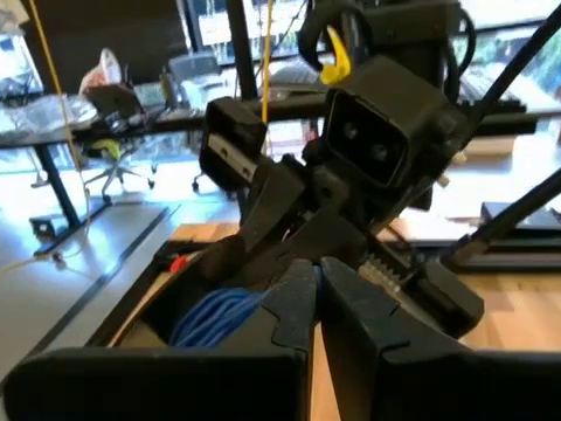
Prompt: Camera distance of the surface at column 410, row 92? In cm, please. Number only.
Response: 18.3

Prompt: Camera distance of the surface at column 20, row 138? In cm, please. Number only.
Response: 223.5

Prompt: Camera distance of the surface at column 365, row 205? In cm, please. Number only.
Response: 21.6

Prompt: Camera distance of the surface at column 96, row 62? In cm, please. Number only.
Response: 325.9

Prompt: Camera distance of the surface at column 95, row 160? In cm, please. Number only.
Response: 341.5

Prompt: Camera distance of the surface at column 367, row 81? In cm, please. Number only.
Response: 18.5

